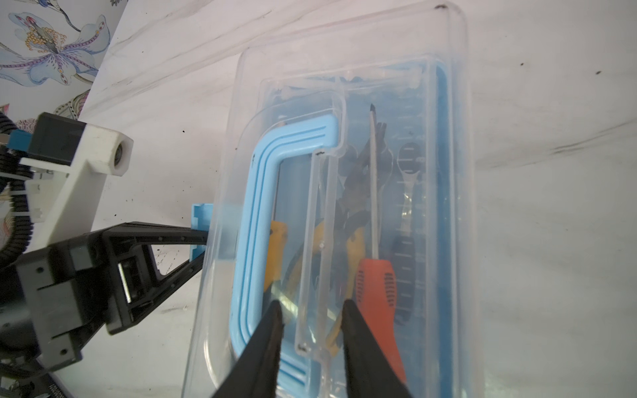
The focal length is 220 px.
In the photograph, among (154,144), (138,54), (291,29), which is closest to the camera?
(291,29)

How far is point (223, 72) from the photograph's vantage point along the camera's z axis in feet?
1.123

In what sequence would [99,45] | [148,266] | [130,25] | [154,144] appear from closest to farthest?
[148,266] → [154,144] → [130,25] → [99,45]

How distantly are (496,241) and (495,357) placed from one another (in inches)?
3.29

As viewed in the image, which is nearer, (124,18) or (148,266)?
(148,266)

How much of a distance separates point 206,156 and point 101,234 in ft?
0.603

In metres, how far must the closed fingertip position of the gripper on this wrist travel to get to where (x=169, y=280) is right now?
0.138

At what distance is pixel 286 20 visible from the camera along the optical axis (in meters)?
0.321

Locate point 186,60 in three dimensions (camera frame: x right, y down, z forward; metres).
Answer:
(-0.209, -0.203, 0.379)

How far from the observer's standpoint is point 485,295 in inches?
7.23

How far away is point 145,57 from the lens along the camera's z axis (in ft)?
1.390

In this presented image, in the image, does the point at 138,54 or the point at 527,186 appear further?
the point at 138,54

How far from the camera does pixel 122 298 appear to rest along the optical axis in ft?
0.504

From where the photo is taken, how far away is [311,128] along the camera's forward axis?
0.437 feet

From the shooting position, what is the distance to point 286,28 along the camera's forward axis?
31.8cm

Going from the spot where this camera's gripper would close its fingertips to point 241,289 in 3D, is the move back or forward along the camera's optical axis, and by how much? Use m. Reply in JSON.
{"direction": "forward", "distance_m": 0.029}

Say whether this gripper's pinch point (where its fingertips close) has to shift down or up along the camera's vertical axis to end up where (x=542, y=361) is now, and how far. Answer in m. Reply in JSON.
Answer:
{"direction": "down", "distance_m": 0.069}

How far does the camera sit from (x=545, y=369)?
0.163m

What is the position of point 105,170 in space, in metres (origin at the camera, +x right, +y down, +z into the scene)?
(-0.151, -0.012, 0.164)

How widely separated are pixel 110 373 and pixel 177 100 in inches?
14.87

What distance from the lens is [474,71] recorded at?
0.726 ft

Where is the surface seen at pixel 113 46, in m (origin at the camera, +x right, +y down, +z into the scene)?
(-0.418, -0.280, 0.473)

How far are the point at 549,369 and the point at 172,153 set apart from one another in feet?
1.515

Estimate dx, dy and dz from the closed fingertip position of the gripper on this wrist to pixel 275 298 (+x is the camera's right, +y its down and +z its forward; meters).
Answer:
(-0.019, 0.010, 0.036)

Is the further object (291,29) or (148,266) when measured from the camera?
(291,29)

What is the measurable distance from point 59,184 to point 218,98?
22.3 cm

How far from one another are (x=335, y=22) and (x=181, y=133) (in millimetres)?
269
